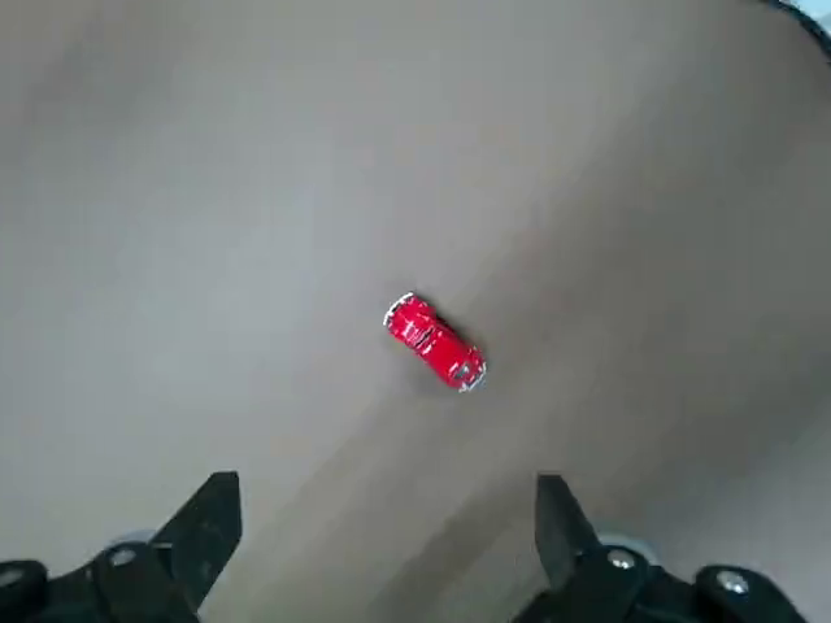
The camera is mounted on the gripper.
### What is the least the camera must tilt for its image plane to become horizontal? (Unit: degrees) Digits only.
9

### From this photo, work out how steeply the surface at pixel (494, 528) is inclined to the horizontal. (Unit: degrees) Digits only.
0

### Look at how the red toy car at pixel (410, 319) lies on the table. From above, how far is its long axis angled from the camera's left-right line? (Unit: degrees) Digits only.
43

